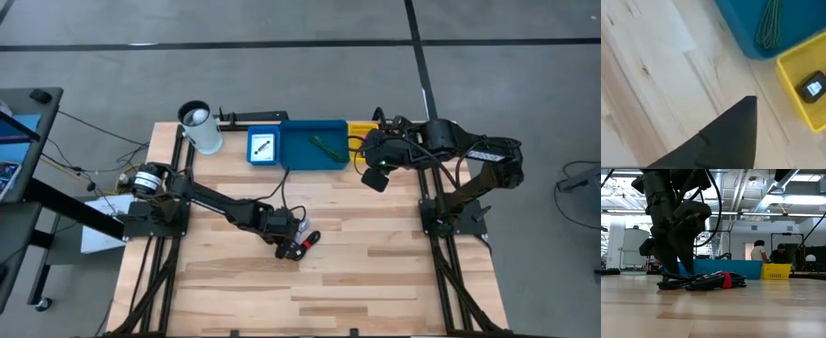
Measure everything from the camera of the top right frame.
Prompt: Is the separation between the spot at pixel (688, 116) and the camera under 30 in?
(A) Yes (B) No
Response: A

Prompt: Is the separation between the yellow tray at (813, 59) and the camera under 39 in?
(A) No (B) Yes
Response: B

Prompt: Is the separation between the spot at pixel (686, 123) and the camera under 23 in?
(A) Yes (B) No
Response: A

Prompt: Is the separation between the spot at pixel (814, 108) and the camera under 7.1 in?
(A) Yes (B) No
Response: B

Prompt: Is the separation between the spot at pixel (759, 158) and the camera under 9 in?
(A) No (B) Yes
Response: A

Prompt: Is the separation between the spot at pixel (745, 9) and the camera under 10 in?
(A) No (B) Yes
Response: A

